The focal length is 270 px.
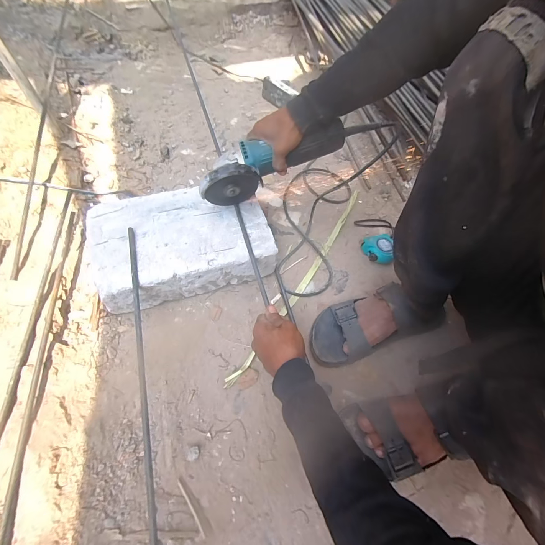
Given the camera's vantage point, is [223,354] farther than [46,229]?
No

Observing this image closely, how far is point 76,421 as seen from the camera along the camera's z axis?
409 mm

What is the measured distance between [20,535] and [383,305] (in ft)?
1.919

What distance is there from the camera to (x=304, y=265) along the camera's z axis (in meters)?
0.605

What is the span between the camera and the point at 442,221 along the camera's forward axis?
12.42 inches

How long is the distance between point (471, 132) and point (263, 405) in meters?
0.459

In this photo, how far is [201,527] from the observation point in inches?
14.97

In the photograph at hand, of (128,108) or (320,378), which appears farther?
(128,108)

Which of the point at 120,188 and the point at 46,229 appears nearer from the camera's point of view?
the point at 46,229

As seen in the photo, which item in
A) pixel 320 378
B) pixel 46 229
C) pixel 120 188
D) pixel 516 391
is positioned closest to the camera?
pixel 516 391

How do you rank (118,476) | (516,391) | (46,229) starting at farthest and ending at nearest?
(46,229) → (118,476) → (516,391)

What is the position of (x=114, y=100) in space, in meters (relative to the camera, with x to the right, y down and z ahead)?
(-0.503, -0.548, 0.870)

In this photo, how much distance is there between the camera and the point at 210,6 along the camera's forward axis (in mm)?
1093

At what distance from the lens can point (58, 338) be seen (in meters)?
0.465

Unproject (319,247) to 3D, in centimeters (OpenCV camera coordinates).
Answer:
(10.7, -5.7, 62.8)

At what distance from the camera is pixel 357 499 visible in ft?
0.731

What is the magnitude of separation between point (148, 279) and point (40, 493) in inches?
12.00

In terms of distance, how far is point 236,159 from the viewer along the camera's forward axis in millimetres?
472

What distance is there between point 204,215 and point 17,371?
1.241 ft

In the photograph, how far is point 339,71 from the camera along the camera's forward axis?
0.380 m

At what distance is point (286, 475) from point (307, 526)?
0.217ft

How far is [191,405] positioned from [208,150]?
0.655 m

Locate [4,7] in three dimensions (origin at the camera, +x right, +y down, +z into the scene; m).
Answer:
(-0.931, -0.919, 0.947)
